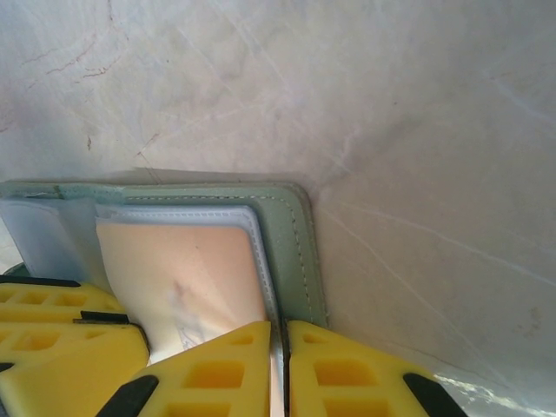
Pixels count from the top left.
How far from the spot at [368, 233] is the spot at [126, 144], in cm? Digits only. 7.4
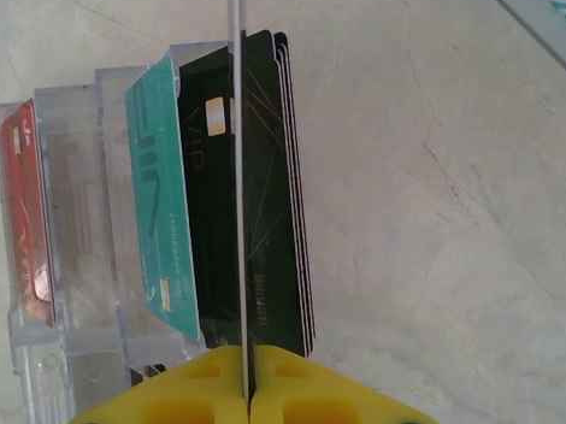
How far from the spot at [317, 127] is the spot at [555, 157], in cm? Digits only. 14.5
